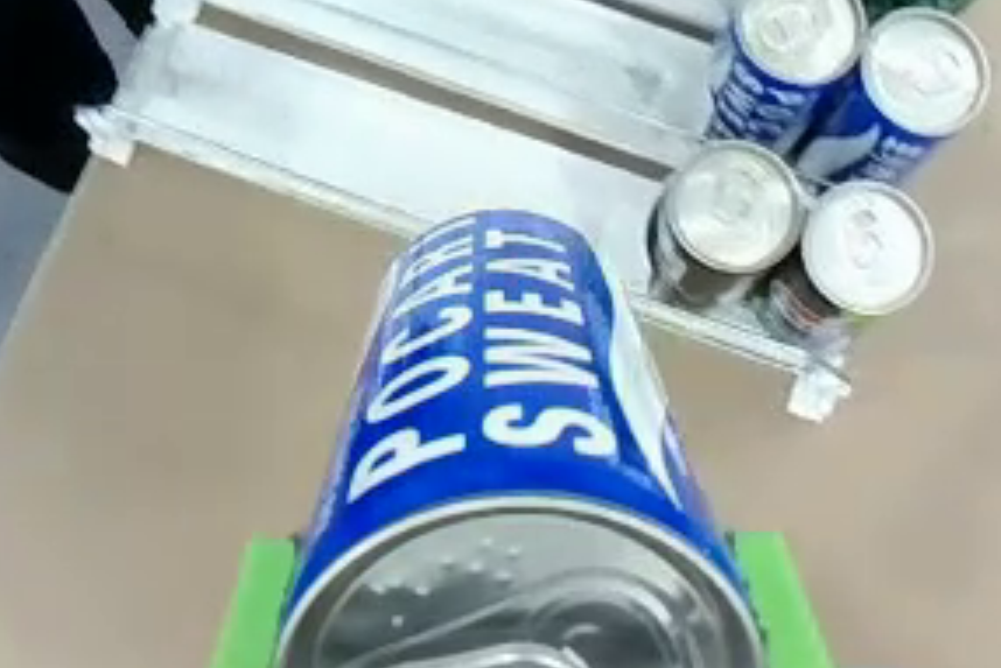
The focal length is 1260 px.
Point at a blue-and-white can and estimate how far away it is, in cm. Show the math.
Position in the image: (792, 36)
Edges: (725, 31), (835, 85)
Span in the image = sqrt((835 - 725)^2 + (85 - 31)^2) = 123 px
Actual span ≈ 4.7 cm
Distance = focal length * actual span / span in the image = 1260 * 4.7 / 123 = 48.1 cm
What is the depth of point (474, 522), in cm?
10.9
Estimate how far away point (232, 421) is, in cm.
58.0
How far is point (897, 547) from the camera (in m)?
0.565
